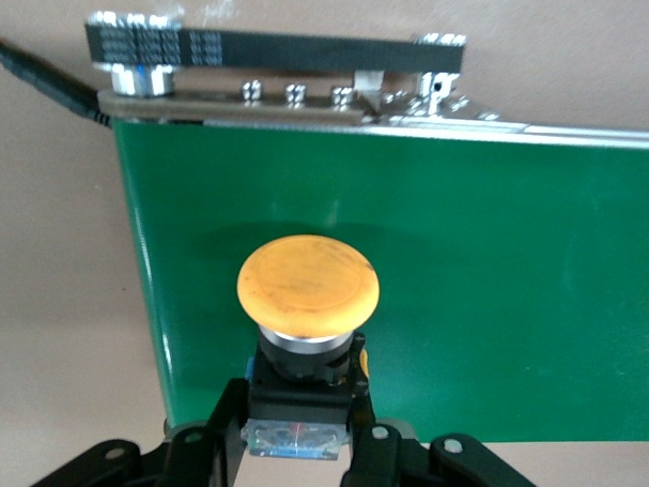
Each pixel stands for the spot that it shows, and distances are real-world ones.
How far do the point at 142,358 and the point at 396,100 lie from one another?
8.50 inches

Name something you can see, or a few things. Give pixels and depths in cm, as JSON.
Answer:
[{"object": "yellow-capped button", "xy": [308, 288], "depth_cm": 10.9}]

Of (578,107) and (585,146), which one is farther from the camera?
(578,107)

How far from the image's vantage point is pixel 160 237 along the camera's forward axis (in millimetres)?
146

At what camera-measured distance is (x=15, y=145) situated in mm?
192

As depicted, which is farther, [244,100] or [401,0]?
[401,0]

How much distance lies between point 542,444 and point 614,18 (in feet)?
0.978

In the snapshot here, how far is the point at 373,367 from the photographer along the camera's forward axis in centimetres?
17.6

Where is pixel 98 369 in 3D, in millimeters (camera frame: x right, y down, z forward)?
(-144, 80, 262)

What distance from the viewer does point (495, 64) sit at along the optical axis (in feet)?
0.612

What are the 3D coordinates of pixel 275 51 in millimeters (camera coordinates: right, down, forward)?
(-16, -60, 130)

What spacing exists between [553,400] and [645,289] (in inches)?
2.52

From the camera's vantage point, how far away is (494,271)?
0.512 ft

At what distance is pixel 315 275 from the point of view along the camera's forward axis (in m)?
0.112

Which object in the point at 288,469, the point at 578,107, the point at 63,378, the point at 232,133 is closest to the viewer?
the point at 232,133

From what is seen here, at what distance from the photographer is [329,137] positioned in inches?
5.13

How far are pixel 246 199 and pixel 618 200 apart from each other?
13.0 cm

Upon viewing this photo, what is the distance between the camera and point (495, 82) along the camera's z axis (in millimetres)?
190
